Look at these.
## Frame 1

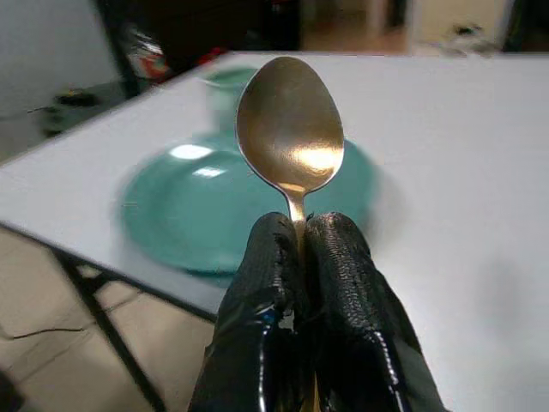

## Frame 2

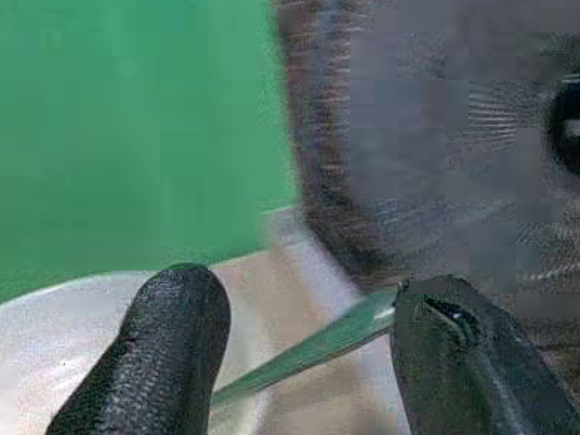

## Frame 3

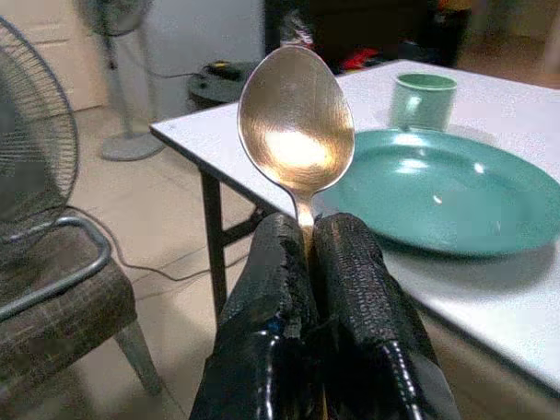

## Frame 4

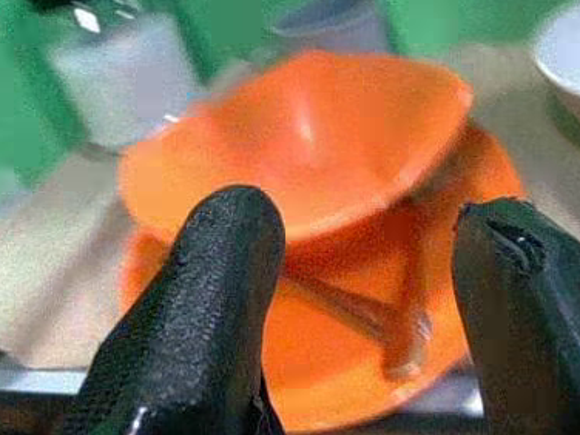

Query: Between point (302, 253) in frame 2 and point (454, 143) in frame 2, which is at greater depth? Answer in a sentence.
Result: Point (454, 143) in frame 2 is the farther one.
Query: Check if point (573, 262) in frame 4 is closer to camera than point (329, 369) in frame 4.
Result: yes
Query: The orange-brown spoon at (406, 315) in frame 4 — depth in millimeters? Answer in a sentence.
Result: I'd say 286 mm.
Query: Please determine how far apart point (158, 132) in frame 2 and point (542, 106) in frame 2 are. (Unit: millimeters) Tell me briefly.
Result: approx 313 mm
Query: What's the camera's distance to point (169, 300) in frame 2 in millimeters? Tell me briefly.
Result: Roughly 82 mm.
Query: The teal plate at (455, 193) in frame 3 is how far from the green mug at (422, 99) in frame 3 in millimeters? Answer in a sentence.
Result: I'd say 138 mm.
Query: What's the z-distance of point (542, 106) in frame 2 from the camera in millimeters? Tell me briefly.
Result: Estimated at 496 mm.
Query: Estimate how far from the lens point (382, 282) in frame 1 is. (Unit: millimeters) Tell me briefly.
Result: About 68 mm from the camera.
